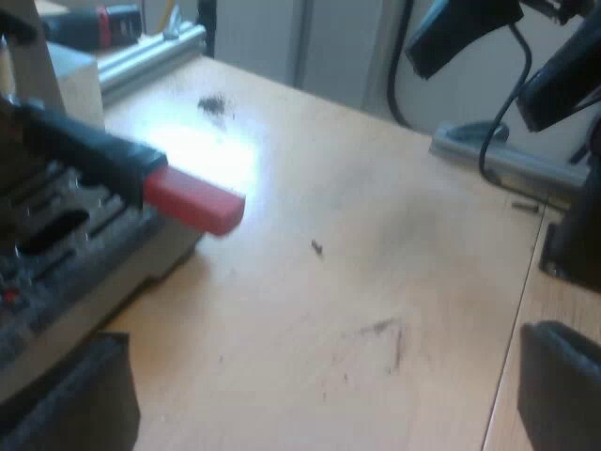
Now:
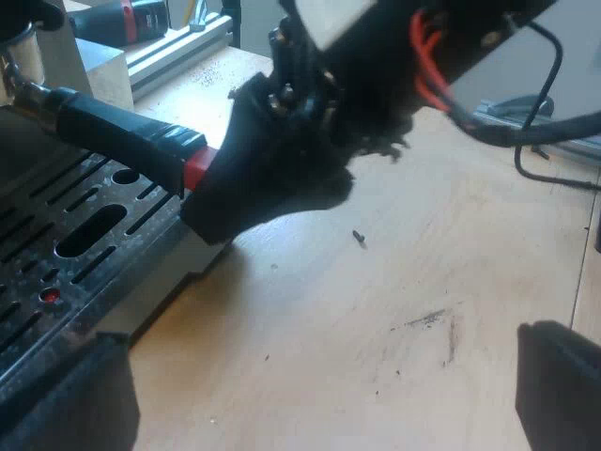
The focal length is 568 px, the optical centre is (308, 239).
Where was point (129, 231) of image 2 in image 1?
[91, 235]
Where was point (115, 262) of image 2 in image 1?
[76, 263]
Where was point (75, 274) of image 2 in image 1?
[35, 274]
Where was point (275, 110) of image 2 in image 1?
moved
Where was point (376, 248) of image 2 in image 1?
[332, 259]
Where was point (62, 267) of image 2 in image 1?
[22, 266]
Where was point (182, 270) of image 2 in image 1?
[142, 273]
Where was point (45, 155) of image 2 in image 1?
[12, 156]
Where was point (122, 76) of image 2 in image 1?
[93, 84]
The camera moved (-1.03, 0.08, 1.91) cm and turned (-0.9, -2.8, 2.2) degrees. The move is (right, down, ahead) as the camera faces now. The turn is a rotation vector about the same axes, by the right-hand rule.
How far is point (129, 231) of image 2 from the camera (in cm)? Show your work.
Same point in image 1: (91, 235)
Lens distortion: small
Without the rotation = (91, 235) rotated by (0.9, 2.8, -2.2) degrees = (122, 234)
Disparity in x = 122 − 129 = -7 px, too small to triangulate
Depth by eye ≈ 36.9 cm
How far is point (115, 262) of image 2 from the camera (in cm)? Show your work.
Same point in image 1: (76, 263)
Lens distortion: small
Without the rotation = (76, 263) rotated by (0.9, 2.8, -2.2) degrees = (109, 262)
Disparity in x = 109 − 115 = -6 px, too small to triangulate
Depth by eye ≈ 34.7 cm
